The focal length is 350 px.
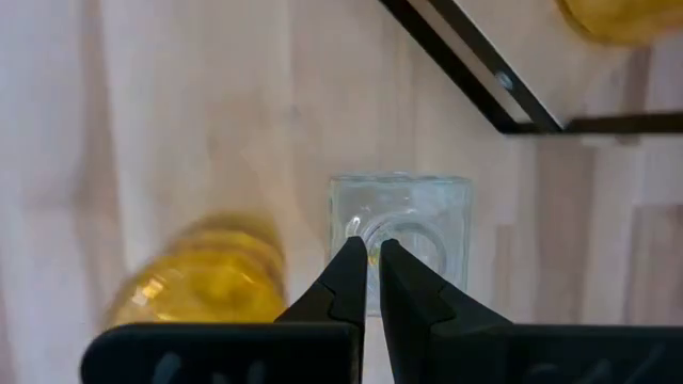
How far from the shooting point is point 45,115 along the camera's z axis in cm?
16.2

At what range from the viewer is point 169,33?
167 mm

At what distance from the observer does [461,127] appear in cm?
20.0

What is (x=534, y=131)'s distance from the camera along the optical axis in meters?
0.181

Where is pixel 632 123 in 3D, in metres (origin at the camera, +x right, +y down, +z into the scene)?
(0.109, -0.027, 0.129)

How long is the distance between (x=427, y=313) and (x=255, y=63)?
0.511 feet

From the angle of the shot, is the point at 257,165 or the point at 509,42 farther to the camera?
the point at 257,165

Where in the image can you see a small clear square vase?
(400, 218)

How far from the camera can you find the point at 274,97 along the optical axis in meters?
0.180

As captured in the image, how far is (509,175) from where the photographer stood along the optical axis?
20.9cm

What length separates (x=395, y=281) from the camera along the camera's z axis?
7.8 cm

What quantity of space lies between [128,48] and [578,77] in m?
0.212

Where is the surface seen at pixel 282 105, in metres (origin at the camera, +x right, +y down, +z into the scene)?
(-0.032, -0.047, 0.181)

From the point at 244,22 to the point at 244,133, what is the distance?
5.5 centimetres

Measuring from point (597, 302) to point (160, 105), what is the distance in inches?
11.70

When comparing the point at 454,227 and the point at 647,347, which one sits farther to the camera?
the point at 454,227

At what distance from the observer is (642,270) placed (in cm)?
23.8

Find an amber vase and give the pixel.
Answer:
[203,283]

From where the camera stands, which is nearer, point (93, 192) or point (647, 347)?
point (647, 347)
